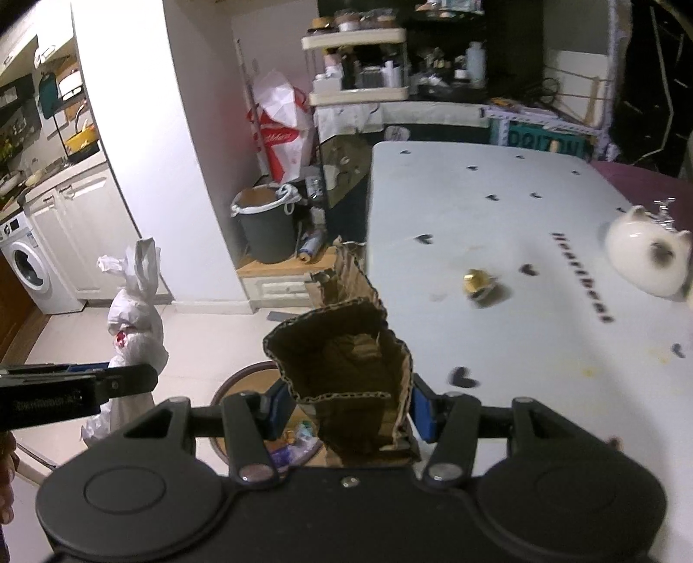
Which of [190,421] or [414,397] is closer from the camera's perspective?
[190,421]

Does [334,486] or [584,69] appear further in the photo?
[584,69]

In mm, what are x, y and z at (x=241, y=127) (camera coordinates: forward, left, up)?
(1205, 488, 752)

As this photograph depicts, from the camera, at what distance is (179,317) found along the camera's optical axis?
4.739 feet

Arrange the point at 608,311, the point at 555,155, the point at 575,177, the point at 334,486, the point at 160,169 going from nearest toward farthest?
the point at 334,486 < the point at 608,311 < the point at 575,177 < the point at 555,155 < the point at 160,169

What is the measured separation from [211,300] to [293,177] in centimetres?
68.2

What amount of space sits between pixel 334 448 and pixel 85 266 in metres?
1.890

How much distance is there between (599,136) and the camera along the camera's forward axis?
2.453 feet

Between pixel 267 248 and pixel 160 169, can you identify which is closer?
pixel 160 169

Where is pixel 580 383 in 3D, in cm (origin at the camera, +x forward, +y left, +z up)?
(28.5, -25.0, -9.2)

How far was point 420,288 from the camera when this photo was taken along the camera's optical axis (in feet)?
1.351

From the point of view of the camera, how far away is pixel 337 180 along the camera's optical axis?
1083 millimetres

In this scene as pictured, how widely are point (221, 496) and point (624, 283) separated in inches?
22.59

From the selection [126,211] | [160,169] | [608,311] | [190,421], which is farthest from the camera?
[126,211]

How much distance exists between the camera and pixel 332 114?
91.4 cm

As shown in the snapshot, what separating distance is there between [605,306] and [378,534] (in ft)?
1.562

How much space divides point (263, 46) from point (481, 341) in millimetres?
1411

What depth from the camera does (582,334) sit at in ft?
1.086

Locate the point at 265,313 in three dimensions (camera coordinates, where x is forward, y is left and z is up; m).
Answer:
(1.417, 0.399, -0.058)

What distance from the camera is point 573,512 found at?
37 mm

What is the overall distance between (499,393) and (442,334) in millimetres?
95

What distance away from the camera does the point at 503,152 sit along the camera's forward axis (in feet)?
2.549

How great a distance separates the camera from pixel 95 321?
148.8cm
